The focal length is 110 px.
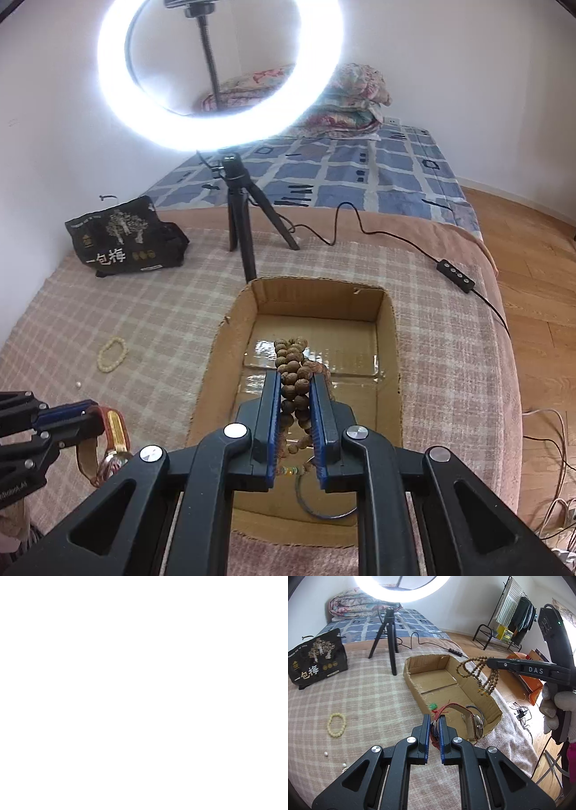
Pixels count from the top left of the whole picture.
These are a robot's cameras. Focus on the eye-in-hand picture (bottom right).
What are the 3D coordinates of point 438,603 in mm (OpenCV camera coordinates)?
(91, -1319, 1296)

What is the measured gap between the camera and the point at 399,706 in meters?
0.271

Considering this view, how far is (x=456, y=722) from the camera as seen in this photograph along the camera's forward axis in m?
0.276

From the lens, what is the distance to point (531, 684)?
1097mm

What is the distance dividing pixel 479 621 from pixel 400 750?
238.0cm

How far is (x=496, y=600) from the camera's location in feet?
4.553

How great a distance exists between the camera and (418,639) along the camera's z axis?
533mm

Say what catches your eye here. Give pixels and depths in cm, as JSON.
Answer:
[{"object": "red watch", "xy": [472, 726], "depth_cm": 12.0}]

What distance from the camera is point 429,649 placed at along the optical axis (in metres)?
0.491

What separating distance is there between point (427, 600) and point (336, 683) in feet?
5.309

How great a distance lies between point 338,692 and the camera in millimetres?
240

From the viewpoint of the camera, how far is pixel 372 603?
0.665 m

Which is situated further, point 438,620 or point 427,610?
point 438,620

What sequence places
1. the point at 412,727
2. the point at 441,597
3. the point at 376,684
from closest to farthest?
the point at 412,727 → the point at 376,684 → the point at 441,597

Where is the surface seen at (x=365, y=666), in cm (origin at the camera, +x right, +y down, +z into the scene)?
(-22.4, -8.6, 32.8)

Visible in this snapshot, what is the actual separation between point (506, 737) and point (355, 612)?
1.294 m

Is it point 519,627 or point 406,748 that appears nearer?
point 406,748

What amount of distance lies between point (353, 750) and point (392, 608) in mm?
362
